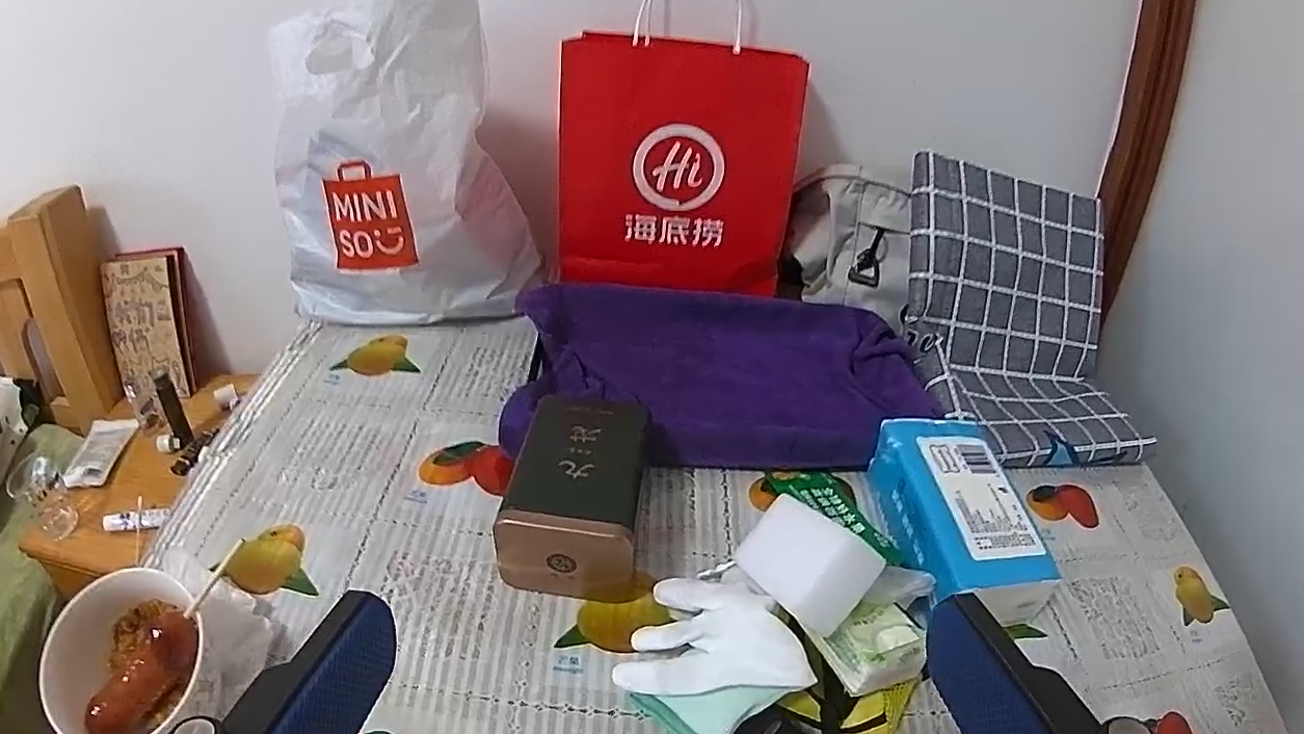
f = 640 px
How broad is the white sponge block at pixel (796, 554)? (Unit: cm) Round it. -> 5 cm or so.
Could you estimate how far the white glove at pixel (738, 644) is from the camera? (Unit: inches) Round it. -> 12 in, roughly.
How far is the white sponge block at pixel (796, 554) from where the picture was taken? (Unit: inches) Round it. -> Approximately 12 in.
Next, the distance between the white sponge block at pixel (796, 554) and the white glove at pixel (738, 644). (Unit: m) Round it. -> I get 0.05 m.
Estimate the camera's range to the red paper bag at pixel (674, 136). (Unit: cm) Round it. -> About 55 cm from the camera.
